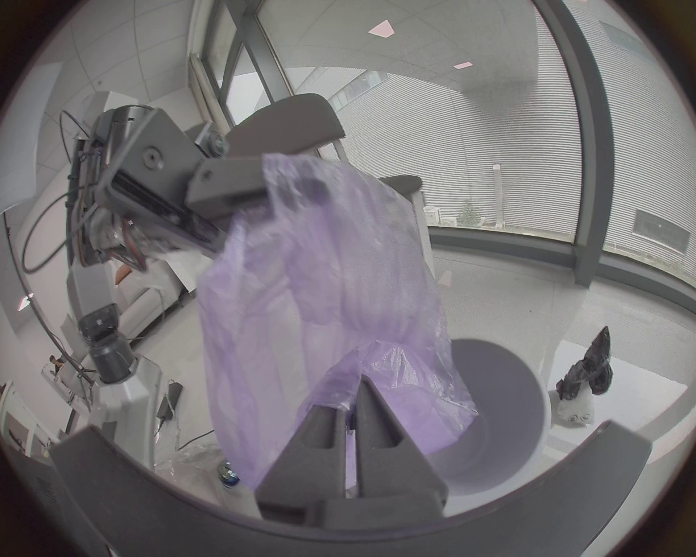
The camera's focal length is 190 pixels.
**From the viewpoint of this shot, is point column 500, row 172 under 320 millimetres away? Answer yes or no.**
No

**Could you check if point column 206, row 211 is closer to the camera than 40 millimetres? Answer yes or no.**
No

**How much distance separates the camera from point column 472, row 263 in millimeters? A rough figure will do. Spell it out.**
Six hundred fifty-six millimetres

**How far does the camera sit from point column 209, row 176 in millimeters? A rough figure will do. Spell it out.**
Seventy-three millimetres

**From where this photo was taken, how far away is point column 438, row 177 in millimeters? A rough figure will do. Spell it out.**
Seven hundred ten millimetres

**what is distance of point column 363, row 118 to the camera
Answer in millimeters. A rough figure will do. Spell it out.**
Seven hundred sixty-three millimetres

